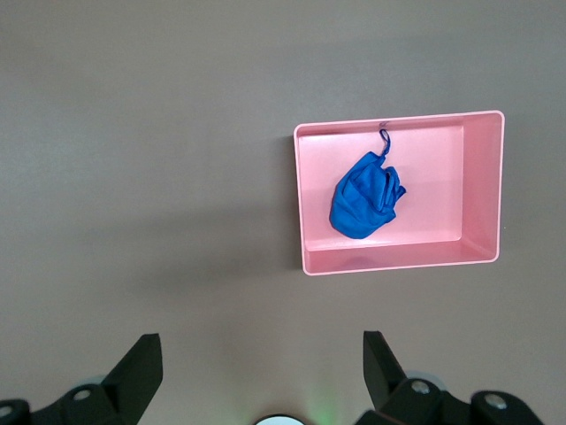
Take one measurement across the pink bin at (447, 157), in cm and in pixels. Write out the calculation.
Physical span ~ 33.0 cm
Opposite edges: (299, 200), (500, 186)
Span in the image = sqrt((500 - 299)**2 + (200 - 186)**2) = 201 px
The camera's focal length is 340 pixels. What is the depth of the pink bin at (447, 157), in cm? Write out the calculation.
Depth = focal length * physical span / span in the image = 340 * 33.0 / 201 = 55.8 cm
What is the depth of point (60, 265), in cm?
65.8
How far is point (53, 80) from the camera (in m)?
0.595
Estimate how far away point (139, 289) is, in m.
0.667
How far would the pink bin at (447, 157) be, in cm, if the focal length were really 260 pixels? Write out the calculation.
Depth = focal length * physical span / span in the image = 260 * 33.0 / 201 = 42.7 cm
